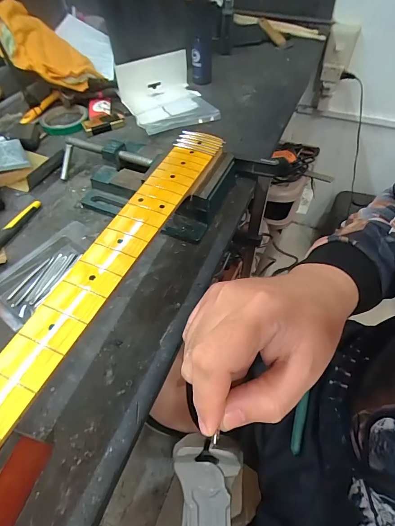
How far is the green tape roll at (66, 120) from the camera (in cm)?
59.8
